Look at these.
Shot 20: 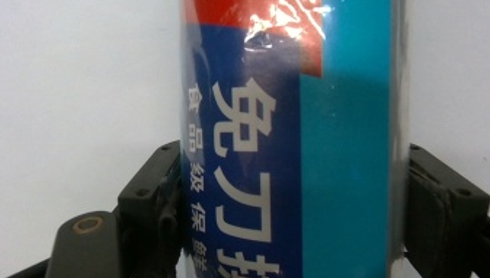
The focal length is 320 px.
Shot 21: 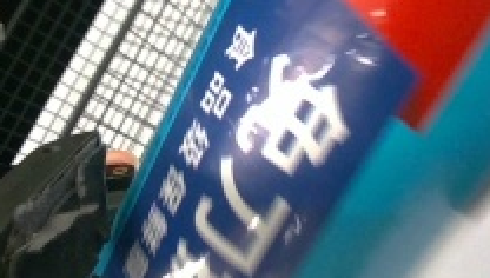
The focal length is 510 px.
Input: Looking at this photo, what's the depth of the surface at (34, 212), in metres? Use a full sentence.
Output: The camera is separated from the surface at (34, 212) by 0.073 m.
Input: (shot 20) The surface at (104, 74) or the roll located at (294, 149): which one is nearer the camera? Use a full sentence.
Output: Measured from the camera, the closer of the surface at (104, 74) and the roll located at (294, 149) is the roll located at (294, 149).
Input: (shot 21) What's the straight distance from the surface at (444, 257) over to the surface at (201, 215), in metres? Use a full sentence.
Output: The surface at (201, 215) lies at a distance from the surface at (444, 257) of about 0.152 m.
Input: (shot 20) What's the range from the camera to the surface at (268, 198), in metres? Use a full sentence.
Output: The scene depth at the surface at (268, 198) is 0.062 m.
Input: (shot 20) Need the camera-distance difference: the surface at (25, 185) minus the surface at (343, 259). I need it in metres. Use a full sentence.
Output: From the viewpoint, the surface at (25, 185) is farther than the surface at (343, 259) by approximately 0.100 m.
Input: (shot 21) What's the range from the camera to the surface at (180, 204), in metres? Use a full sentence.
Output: From the lens, the surface at (180, 204) is about 0.103 m away.
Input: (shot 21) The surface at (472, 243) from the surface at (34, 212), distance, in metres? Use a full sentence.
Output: Measured in 3D, the distance from the surface at (472, 243) to the surface at (34, 212) is 0.188 m.
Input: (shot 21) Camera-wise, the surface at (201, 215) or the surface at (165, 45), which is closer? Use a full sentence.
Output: Looking at the surface at (201, 215) and the surface at (165, 45), the camera sits closer to the surface at (201, 215).
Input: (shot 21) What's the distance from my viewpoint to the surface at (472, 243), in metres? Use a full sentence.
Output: The distance from the camera to the surface at (472, 243) is 0.210 m.
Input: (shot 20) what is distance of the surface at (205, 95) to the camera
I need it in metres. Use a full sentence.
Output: The camera sees the surface at (205, 95) at a depth of 0.065 m.
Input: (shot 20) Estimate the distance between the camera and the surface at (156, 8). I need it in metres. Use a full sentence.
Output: Along the camera's viewing axis, the surface at (156, 8) is 0.151 m out.
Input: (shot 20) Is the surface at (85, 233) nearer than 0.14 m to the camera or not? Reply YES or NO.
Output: YES
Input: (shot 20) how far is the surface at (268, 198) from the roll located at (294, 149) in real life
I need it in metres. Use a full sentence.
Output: Measured in 3D, the distance from the roll located at (294, 149) to the surface at (268, 198) is 0.011 m.
